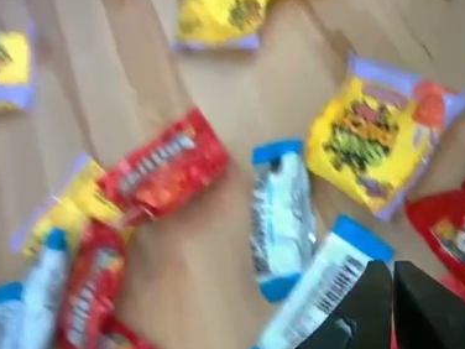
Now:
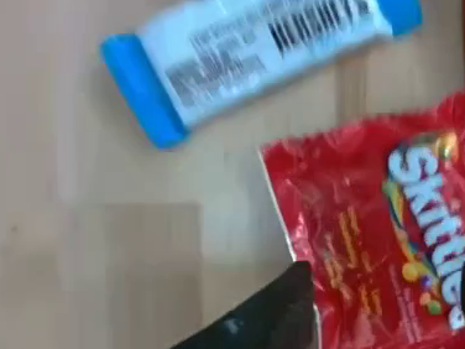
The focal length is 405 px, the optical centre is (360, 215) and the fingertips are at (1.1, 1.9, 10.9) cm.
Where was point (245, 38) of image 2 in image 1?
[307, 320]
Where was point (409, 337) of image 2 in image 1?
out of view
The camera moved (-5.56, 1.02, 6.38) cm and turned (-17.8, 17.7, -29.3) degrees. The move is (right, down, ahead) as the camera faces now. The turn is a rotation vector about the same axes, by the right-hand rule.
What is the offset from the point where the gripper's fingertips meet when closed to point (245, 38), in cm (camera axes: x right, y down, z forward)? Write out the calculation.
Same point in image 1: (307, 320)
Lens distortion: small
Corrected for the turn = (307, 320) rotated by (17.8, -17.7, 29.3) degrees = (160, 124)
Parallax in y = 124 − 38 = 86 px
Pixels from centre = 124 − 215 = -91 px
Depth = (focal length × move down − pixels from centre × move ahead) ÷ parallax = (405 × 1.02 − (-91) × 6.38) ÷ 86 = (413.1 − (-580.58)) ÷ 86 = 993.68 ÷ 86 = 11.6 cm
Right of the camera = (x − centre x) × depth ÷ focal length = (245 − 360) × 11.6 ÷ 405 = -3.3 cm
Down from the camera = (y − centre y) × depth ÷ focal length = (38 − 215) × 11.6 ÷ 405 = -5.1 cm
From the fingertips = (right, down, depth) − fingertips = (-3.3, -5.1, 11.6) − (1.1, 1.9, 10.9) = (-4.4, -7.0, 0.7) cm
Would closing now pinch that exact spot? no
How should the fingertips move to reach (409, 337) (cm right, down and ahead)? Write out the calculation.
Same point in image 1: out of view, so can't triangulate
Depth by eye ≈ 12.1 cm
Right of the camera = (x − centre x) × depth ÷ focal length = (409 − 360) × 12.1 ÷ 405 = 1.5 cm
Down from the camera = (y − centre y) × depth ÷ focal length = (337 − 215) × 12.1 ÷ 405 = 3.6 cm
From the fingertips = (right, down, depth) − fingertips = (1.5, 3.6, 12.1) − (1.1, 1.9, 10.9) = (0.4, 1.7, 1.2) cm
Would closing now pinch that exact spot? no
